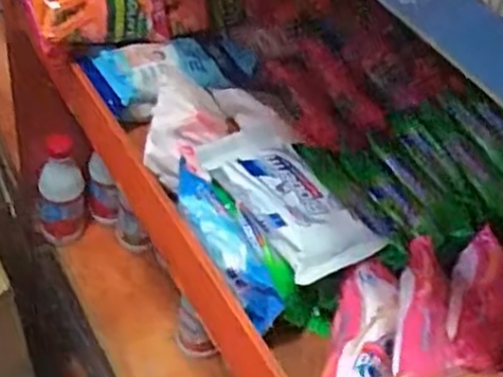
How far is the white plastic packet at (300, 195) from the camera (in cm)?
42.2
